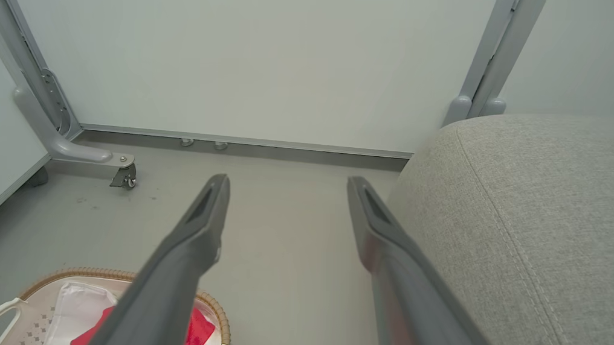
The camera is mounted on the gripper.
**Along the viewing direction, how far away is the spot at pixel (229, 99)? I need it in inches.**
26.1 inches from the camera.

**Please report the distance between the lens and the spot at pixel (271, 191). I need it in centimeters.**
I'd estimate 71.3 centimeters.

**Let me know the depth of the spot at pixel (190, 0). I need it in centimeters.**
52.5 centimeters or so.

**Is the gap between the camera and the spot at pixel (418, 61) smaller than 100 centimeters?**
Yes.

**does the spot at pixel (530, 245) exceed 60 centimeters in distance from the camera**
No.

